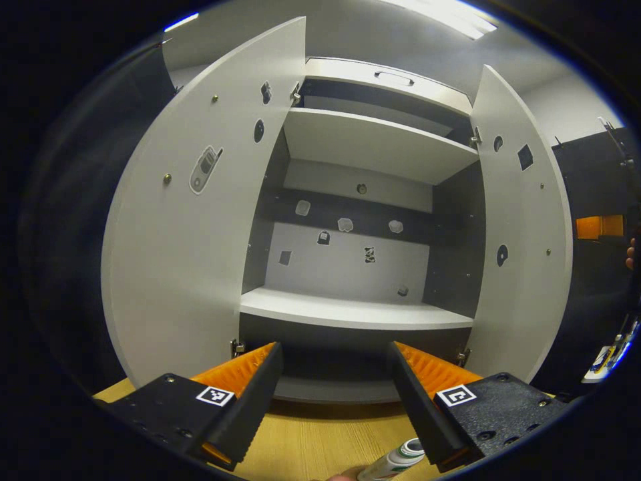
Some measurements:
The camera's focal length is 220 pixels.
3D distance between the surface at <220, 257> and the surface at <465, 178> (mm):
596
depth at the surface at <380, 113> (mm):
521
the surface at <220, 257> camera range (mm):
240
